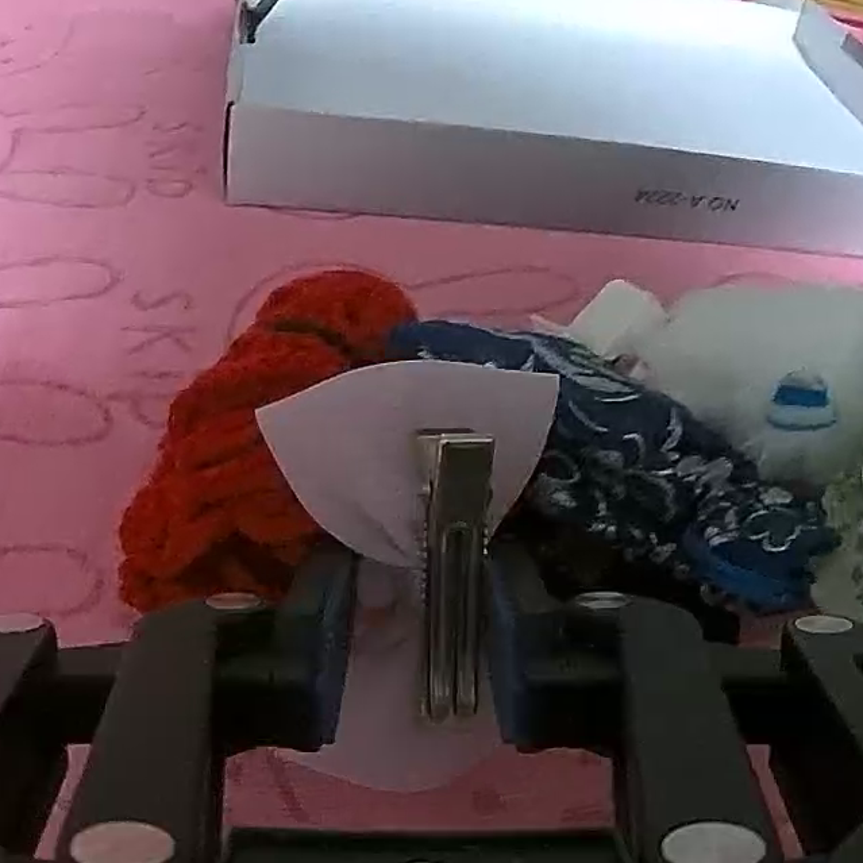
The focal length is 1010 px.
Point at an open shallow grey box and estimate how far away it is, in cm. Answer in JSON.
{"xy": [563, 97], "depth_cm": 41.4}
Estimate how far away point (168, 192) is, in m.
0.315
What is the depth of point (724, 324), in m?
0.231
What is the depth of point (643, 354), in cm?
24.7
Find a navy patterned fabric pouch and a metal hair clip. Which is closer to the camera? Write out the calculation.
Navy patterned fabric pouch: pixel (631, 449), depth ≈ 18.2 cm
Metal hair clip: pixel (451, 543), depth ≈ 14.0 cm
Depths: 14.0 < 18.2
Answer: metal hair clip
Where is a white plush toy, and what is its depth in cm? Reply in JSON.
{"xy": [779, 368], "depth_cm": 21.7}
